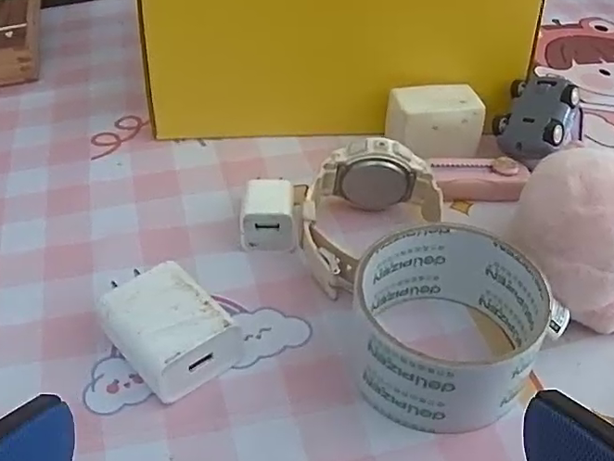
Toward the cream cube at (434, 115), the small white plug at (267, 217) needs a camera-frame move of 9 centimeters right, 6 centimeters up and 5 centimeters forward.
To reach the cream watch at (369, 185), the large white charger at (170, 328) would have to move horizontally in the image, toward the right.
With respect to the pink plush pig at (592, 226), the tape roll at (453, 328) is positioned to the left in the frame.
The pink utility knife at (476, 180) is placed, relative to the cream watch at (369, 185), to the right in this shot.
